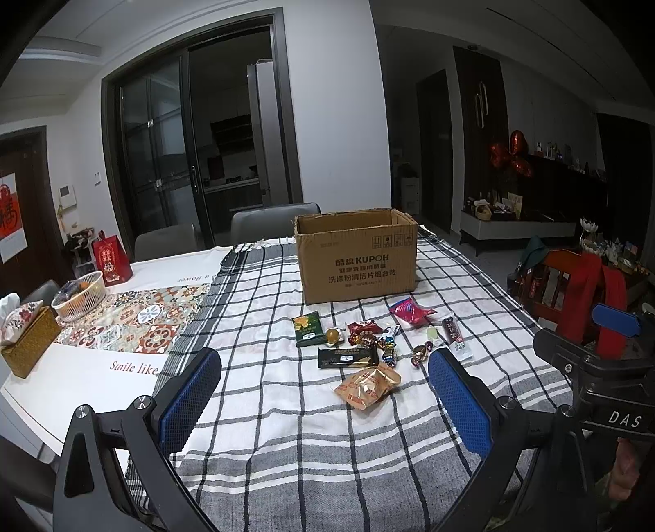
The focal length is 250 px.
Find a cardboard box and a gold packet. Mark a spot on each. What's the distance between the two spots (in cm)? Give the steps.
Cardboard box: at (360, 253), depth ≈ 46.4 cm
Gold packet: at (364, 386), depth ≈ 28.7 cm
Offset in the image plane ≈ 18.0 cm
Depth offset = 46.4 − 28.7 = 17.7 cm
Straight-line distance = √(offset in the image plane² + depth offset²) = √(18.0² + 17.7²) = 25.2 cm
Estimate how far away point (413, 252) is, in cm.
47.2
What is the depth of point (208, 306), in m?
0.546
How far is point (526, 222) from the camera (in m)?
2.066
